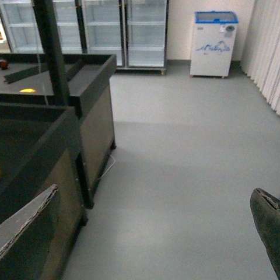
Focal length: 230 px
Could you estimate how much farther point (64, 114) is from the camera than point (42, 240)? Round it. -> Approximately 78 cm.
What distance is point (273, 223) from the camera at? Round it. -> It's 9 cm away.
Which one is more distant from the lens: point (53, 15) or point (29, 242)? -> Point (53, 15) is the farther one.
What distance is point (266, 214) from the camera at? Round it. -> Looks like 9 cm.
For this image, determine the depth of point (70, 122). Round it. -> The camera is 90 cm from point (70, 122).
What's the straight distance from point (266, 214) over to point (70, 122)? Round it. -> Looks like 87 cm.
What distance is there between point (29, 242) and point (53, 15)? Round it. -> Roughly 93 cm.
